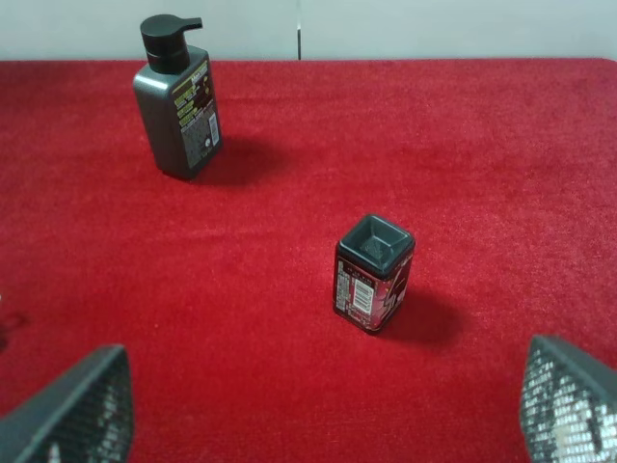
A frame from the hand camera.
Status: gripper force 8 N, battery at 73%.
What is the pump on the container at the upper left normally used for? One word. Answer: Dispensing
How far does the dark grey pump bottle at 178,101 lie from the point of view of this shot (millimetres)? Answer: 477
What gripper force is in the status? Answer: The gripper force is 8 N.
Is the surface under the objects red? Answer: Yes, it's red.
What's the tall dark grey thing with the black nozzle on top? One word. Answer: Bottle
